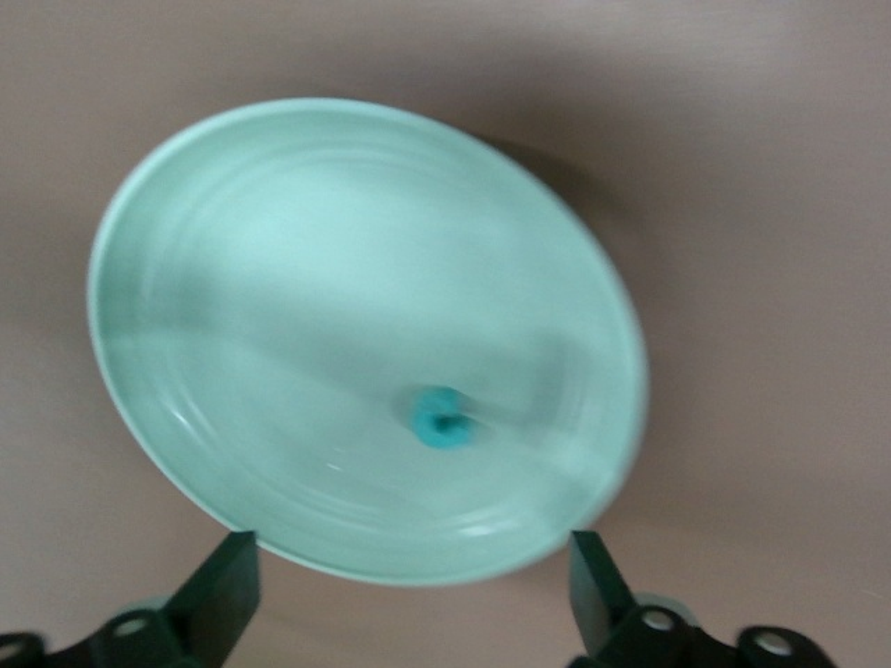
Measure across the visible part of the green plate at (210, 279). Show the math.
True size ≈ 19.4 cm
Opposite edges: (114, 199), (619, 485)
Apparent size = √((619 − 114)² + (485 − 199)²) = 580 px
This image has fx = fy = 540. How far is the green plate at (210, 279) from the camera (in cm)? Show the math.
Distance from the camera = focal length × true size / apparent size = 540 × 19.4 / 580 = 18.1 cm
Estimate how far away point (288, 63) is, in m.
0.167
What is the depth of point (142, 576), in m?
0.308
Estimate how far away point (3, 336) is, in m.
0.238
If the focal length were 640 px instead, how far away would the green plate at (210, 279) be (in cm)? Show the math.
Distance from the camera = focal length × true size / apparent size = 640 × 19.4 / 580 = 21.4 cm
